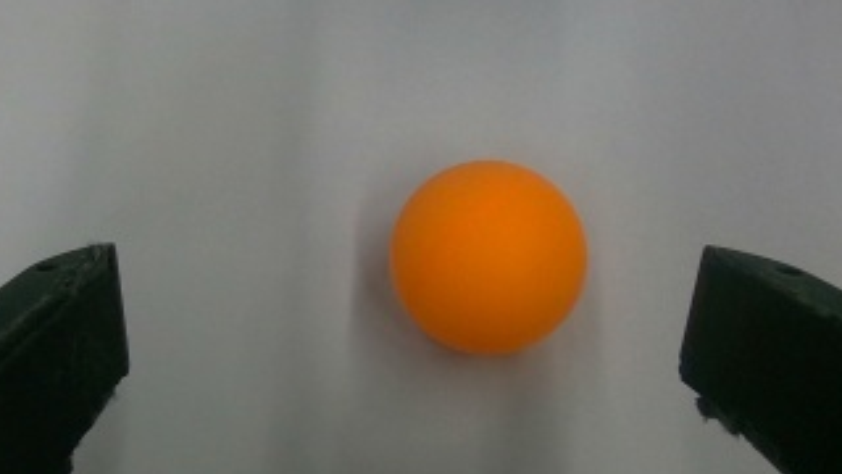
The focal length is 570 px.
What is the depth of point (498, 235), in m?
0.107
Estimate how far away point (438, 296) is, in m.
0.111
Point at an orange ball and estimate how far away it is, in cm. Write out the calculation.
Position in the image: (490, 256)
Edges: (390, 258), (585, 258)
Size in the image = 585 − 390 = 195 px
Real size ≈ 3.8 cm
Depth = focal length × real size / size in the image = 570 × 3.8 / 195 = 11.1 cm
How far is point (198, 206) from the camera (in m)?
0.152
